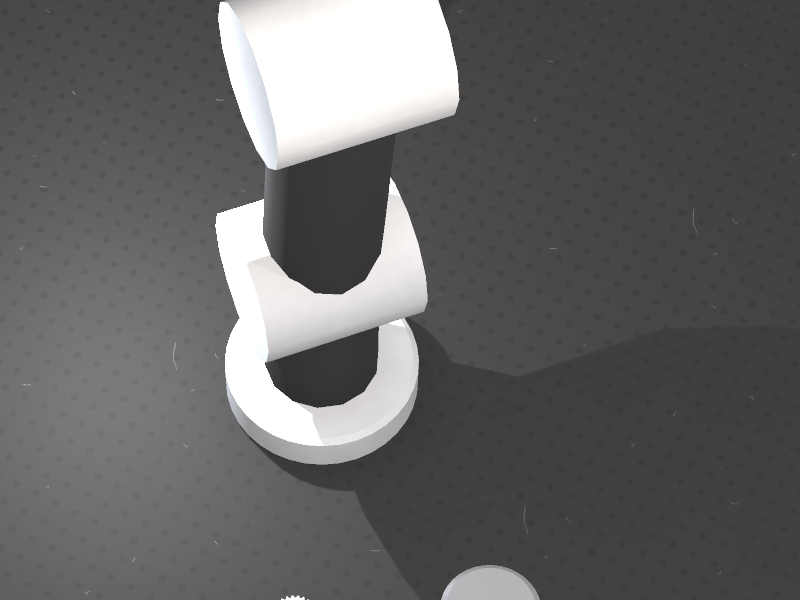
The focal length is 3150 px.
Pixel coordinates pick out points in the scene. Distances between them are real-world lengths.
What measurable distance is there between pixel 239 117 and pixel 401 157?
127 millimetres

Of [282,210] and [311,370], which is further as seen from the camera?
[311,370]

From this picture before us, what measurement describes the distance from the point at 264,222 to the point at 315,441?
21.1cm

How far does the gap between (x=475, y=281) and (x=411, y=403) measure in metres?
0.122

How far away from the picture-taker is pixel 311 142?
1835 mm

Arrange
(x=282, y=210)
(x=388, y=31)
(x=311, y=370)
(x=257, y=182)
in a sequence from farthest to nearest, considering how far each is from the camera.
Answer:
(x=257, y=182) → (x=311, y=370) → (x=282, y=210) → (x=388, y=31)

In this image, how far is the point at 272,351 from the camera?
6.848 ft

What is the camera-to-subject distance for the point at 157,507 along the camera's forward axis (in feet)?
7.234

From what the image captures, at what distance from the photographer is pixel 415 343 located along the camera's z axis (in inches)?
88.23

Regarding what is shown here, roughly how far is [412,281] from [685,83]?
0.406m

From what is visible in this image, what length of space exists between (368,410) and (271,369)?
7.4 centimetres

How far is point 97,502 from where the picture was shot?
86.85 inches

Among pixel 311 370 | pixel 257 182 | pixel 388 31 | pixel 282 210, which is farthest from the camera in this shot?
pixel 257 182

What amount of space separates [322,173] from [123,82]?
512 millimetres

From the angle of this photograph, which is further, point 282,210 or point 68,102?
point 68,102

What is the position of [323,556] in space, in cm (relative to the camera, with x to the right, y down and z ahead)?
(-5.3, 17.8, 218.7)

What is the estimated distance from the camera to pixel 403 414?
2.224 m

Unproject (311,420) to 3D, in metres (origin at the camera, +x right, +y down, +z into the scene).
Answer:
(-0.062, 0.084, 2.203)

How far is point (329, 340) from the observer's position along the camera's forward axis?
2.112 m

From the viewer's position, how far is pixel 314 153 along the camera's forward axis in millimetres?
1852

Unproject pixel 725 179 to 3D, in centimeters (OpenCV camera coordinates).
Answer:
(24.4, -9.0, 235.7)

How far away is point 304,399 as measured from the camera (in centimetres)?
220.4
